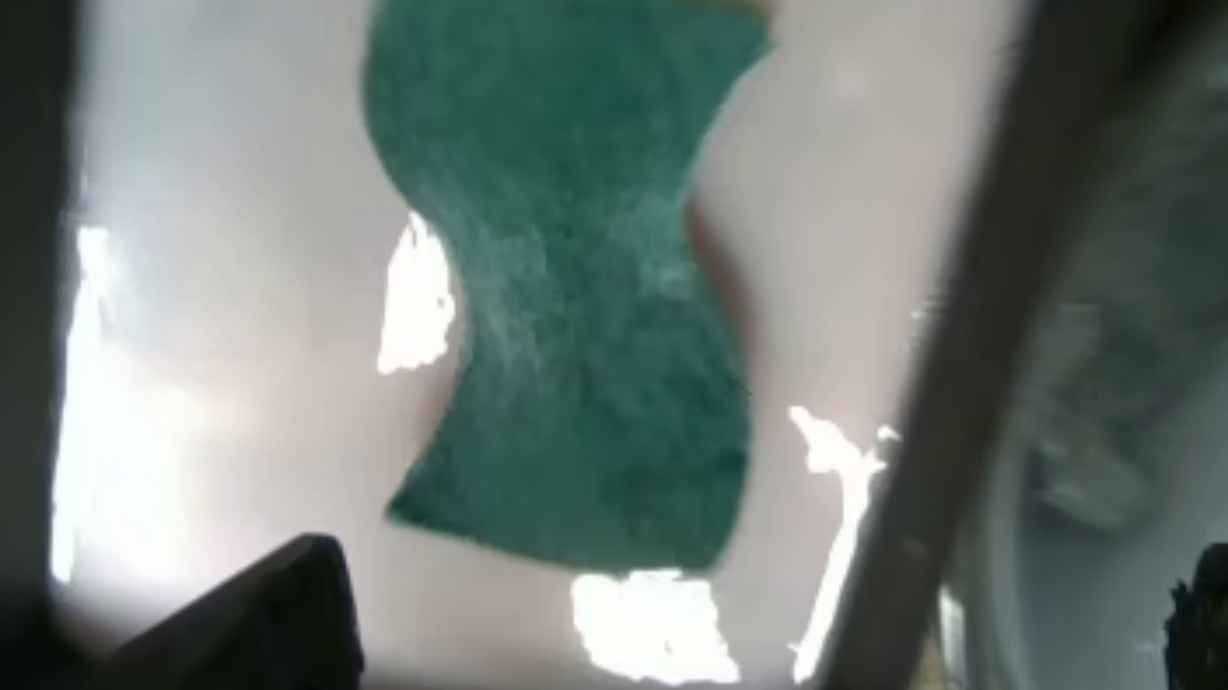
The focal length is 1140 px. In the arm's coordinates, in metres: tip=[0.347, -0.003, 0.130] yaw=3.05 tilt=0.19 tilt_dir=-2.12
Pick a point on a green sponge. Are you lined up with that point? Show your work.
Green sponge: pixel (561, 54)
Where the gripper would land: (709, 168)
Gap right in the image ≈ -0.026 m
Gap up in the image ≈ 0.028 m
Image right, in the arm's axes = (cos(yaw), sin(yaw)) = (cos(3.05), sin(3.05)) = (-0.996, 0.091)
Image up, in the arm's axes = (-sin(yaw), cos(yaw)) = (-0.091, -0.996)
Move = gap right · image right + gap up · image up = -0.026 · (-0.996, 0.091) + 0.028 · (-0.091, -0.996) = (0.023, -0.030) m
Target = tip + move = (0.347, -0.003) + (0.023, -0.030) = (0.370, -0.033) m
Distance to move = √(0.023² + (-0.030)²) = 0.038 m
Lined up (within 0.02 m)? 0.038 ≥ 0.02, so no
